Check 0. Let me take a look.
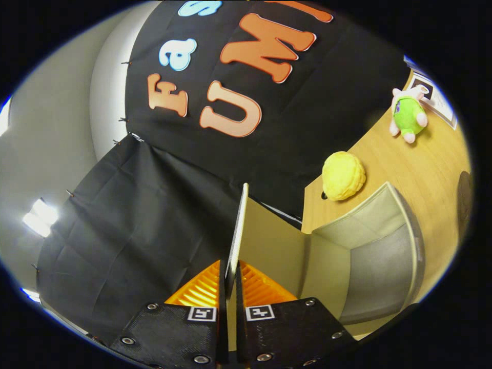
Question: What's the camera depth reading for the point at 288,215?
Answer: 1174 mm

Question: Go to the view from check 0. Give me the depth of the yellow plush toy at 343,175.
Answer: 444 mm

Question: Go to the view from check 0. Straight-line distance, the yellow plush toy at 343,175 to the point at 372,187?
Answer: 107 mm

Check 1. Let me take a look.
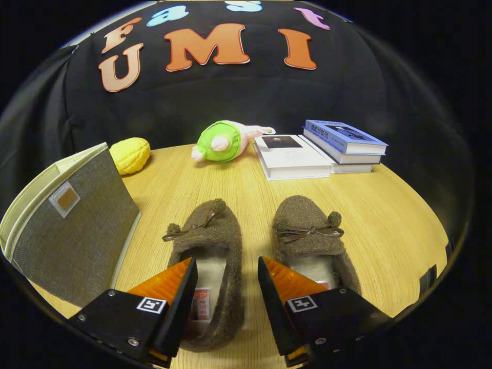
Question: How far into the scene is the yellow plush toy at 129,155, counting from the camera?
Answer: 425 mm

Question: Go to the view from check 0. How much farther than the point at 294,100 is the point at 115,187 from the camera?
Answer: 205 mm

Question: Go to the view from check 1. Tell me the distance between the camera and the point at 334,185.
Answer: 357 mm

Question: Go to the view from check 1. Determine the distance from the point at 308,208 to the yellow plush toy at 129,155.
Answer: 510 mm

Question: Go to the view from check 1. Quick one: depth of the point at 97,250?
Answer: 136 mm

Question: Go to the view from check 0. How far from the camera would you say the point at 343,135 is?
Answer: 652 mm

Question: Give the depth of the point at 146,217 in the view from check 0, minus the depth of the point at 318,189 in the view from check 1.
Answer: 456 mm

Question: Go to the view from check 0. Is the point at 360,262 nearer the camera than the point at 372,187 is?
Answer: Yes

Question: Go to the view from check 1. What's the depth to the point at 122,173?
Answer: 432 mm

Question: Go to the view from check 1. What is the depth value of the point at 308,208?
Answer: 201 mm

